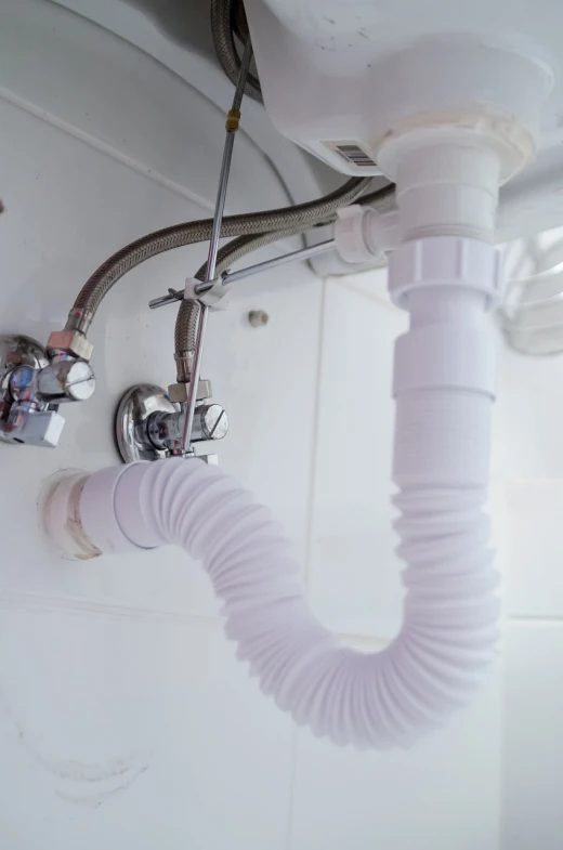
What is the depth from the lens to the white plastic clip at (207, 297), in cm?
62.7
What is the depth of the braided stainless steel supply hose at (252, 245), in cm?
69.7
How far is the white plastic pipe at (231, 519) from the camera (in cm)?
48.5
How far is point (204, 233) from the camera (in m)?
0.663
